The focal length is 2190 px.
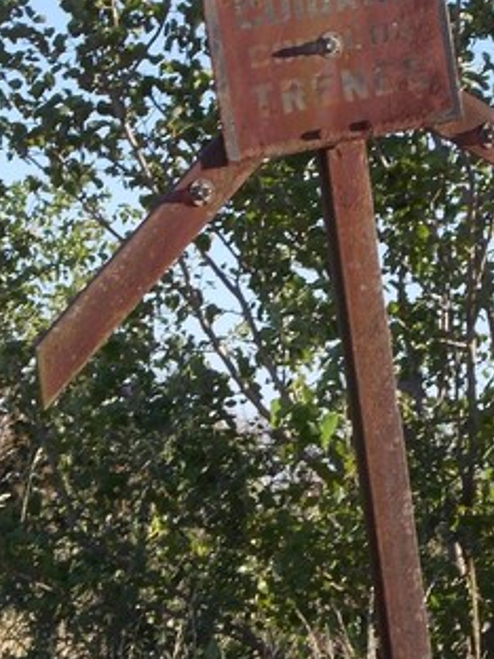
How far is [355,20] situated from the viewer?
5.13m

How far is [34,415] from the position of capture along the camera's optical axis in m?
7.50

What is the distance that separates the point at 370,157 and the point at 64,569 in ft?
5.73

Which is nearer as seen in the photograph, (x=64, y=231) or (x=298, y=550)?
(x=298, y=550)

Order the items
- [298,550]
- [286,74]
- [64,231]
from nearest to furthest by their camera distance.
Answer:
[286,74]
[298,550]
[64,231]

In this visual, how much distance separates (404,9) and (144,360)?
250 centimetres

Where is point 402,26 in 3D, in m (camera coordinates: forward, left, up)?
(5.15, -0.36, 0.71)

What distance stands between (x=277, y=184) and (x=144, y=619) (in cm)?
161

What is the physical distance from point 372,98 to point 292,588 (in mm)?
2337

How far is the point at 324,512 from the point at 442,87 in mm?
2208

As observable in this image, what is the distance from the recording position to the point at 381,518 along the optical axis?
5.18 meters

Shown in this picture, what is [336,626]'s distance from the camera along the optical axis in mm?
7030

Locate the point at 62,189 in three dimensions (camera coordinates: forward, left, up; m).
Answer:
(7.58, 0.63, 0.48)

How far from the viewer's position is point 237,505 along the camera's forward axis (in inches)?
289

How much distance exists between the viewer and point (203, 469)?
24.0 feet

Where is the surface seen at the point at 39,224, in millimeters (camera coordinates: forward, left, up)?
(8288, 780, 393)

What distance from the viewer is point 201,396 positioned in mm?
7273

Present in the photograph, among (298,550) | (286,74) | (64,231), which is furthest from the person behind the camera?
(64,231)

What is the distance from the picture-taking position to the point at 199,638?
7.41 meters

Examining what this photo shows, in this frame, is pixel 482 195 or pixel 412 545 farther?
pixel 482 195

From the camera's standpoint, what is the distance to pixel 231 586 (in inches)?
292

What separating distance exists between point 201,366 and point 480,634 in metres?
1.26

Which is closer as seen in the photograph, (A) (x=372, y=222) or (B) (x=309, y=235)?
(A) (x=372, y=222)
